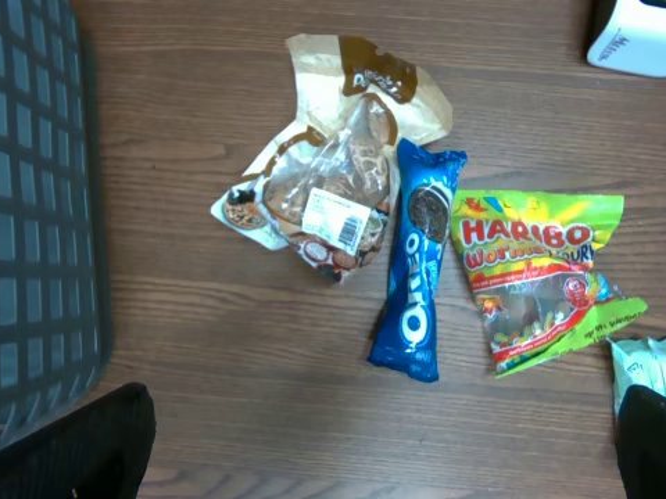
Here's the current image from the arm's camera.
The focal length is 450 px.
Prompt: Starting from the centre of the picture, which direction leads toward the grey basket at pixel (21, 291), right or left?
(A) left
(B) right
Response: (A)

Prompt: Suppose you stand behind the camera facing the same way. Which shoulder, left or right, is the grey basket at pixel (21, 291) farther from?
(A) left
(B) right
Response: (B)

